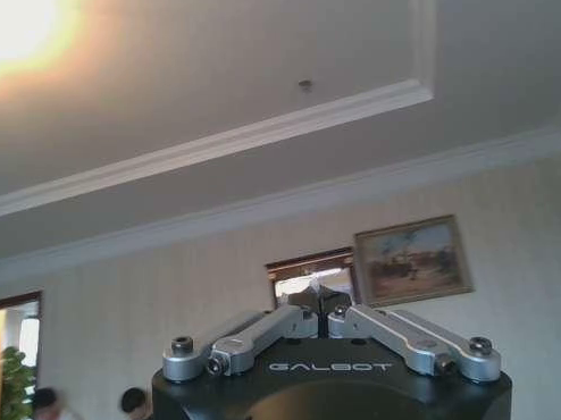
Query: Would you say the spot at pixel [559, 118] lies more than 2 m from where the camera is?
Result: Yep.
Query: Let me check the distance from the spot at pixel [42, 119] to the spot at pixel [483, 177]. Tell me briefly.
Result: About 3.16 m, straight-line.
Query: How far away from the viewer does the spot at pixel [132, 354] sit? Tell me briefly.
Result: Approximately 4.00 m.
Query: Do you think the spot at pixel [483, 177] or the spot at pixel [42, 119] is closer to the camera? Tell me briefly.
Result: The spot at pixel [42, 119], by the look of it.
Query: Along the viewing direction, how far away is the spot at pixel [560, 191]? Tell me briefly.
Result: Maybe 3.30 m.
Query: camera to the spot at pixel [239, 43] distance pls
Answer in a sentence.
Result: Its depth is about 2.25 m.
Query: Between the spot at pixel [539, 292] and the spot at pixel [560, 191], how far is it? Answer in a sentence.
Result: I'd say 0.79 m.
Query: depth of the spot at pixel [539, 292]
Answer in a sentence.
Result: The spot at pixel [539, 292] sits about 3.17 m away.
